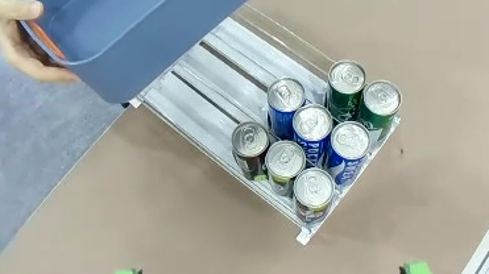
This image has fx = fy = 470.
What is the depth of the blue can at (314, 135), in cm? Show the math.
Actual size ≈ 4.5 cm
Endpoints: (294, 135), (330, 135)
Size in the image = 330 − 294 = 36 px
Distance = focal length × actual size ÷ size in the image = 470 × 4.5 ÷ 36 = 58.8 cm
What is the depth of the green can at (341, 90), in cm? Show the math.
Actual size ≈ 4.7 cm
Endpoints: (327, 89), (361, 93)
Size in the image = √((361 − 327)² + (93 − 89)²) = 34 px
Distance = focal length × actual size ÷ size in the image = 470 × 4.7 ÷ 34 = 65.0 cm
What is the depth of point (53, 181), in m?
1.67
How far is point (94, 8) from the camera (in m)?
0.58
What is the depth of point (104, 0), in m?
0.58
